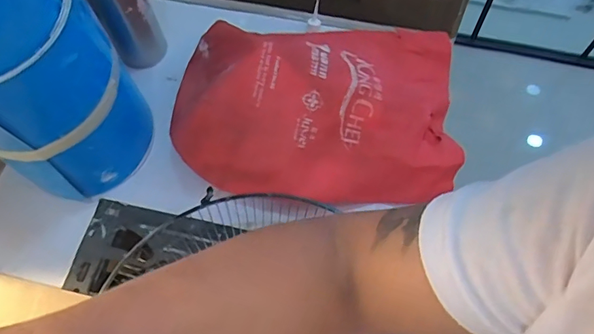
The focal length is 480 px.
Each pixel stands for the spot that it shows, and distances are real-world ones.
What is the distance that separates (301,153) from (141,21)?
0.317 m

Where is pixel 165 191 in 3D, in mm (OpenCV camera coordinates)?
(-190, 35, 695)

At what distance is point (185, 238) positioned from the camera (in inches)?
25.58

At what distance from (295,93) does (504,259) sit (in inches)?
16.75

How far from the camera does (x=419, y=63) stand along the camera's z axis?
753 millimetres

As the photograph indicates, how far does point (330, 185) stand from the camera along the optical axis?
65.3 centimetres

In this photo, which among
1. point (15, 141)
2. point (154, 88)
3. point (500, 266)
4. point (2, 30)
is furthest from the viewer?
point (154, 88)

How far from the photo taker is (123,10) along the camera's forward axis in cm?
67.9

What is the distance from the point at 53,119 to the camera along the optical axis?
1.741 feet

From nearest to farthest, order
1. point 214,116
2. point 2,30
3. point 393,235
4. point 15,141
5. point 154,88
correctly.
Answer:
point 393,235, point 2,30, point 15,141, point 214,116, point 154,88

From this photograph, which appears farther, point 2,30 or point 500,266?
point 2,30

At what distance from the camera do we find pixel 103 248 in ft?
2.167

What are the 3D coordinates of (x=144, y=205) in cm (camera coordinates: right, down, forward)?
(-21.5, 5.5, 68.4)

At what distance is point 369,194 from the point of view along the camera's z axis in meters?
0.662

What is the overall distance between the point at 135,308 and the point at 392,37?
624mm

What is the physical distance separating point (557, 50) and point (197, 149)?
61.17 inches

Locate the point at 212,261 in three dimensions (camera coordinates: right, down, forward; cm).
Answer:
(-5.5, 6.1, 31.3)

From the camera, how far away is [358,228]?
0.340m

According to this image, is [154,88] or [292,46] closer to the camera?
[292,46]

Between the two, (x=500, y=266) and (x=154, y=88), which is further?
(x=154, y=88)

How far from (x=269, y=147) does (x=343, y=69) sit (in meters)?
0.155

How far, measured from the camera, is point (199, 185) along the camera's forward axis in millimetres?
693

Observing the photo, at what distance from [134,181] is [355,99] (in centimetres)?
33.7
